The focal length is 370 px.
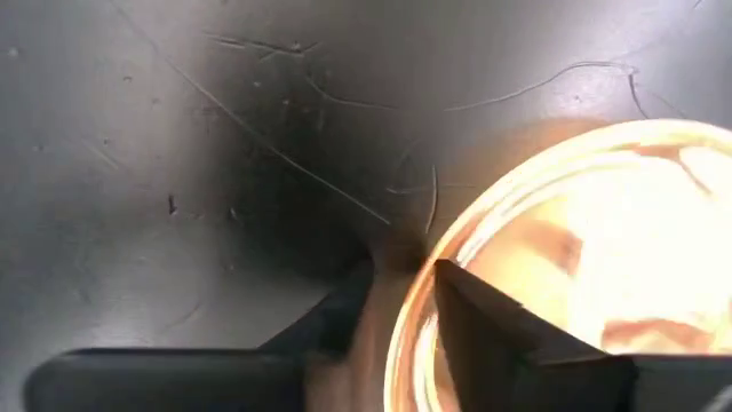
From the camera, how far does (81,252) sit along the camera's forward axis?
0.283ft

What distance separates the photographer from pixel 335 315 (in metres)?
0.07

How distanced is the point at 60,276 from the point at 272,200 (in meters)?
0.05

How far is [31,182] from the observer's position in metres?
0.08

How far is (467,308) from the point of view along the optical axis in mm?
78

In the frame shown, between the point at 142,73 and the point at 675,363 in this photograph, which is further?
the point at 142,73

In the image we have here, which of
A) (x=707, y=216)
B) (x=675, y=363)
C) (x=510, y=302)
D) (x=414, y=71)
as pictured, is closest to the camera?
(x=675, y=363)

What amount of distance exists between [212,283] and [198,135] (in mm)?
39

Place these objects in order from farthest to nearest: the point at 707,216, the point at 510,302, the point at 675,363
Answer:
the point at 707,216
the point at 510,302
the point at 675,363

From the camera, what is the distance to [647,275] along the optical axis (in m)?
0.12

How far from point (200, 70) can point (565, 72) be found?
102 mm

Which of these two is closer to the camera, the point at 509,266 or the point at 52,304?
the point at 52,304

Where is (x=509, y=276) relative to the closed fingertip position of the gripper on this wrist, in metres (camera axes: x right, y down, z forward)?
(0.033, 0.001, 0.004)

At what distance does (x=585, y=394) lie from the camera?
4.3cm

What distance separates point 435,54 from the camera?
0.10 meters

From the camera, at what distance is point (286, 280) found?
105 mm

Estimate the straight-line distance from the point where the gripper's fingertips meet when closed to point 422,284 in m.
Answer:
0.007

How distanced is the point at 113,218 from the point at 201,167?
23mm

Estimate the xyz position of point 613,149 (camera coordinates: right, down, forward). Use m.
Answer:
(0.073, -0.018, 0.110)

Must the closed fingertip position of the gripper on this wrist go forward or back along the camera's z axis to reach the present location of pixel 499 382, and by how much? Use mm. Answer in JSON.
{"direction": "back", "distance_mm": 45}

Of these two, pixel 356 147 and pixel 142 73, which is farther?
pixel 356 147

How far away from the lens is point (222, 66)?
0.08 meters

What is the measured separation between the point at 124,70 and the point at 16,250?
4.7 cm

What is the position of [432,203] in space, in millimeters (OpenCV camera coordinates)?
(19, -2, 111)

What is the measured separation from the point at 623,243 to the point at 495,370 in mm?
80

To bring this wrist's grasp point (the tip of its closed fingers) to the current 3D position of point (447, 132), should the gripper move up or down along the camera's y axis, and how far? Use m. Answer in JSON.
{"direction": "up", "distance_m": 0.041}

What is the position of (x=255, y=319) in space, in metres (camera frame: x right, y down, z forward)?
(-0.033, 0.032, 0.106)
